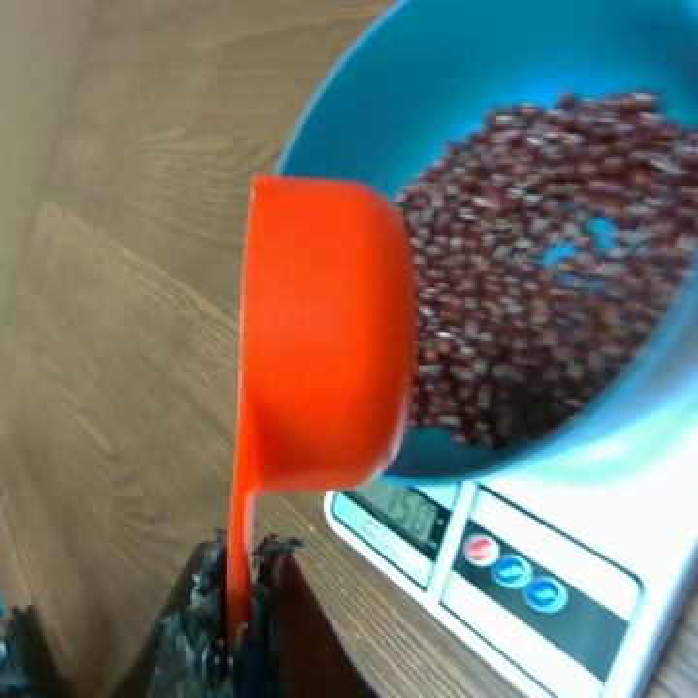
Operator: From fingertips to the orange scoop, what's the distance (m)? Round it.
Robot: It measures 0.03 metres.
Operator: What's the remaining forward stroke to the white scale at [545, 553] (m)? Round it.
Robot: Approximately 0.10 metres.
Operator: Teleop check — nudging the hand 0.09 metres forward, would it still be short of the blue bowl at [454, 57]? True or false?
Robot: True.
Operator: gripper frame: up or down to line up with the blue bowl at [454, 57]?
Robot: For pointing at the blue bowl at [454, 57], the required vertical shift in the tool frame is up.
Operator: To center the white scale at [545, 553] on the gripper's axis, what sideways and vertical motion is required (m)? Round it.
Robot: Move the gripper 0.10 metres to the right and 0.09 metres down.
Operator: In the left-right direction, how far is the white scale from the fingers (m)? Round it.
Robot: 0.10 metres to the right, approximately.
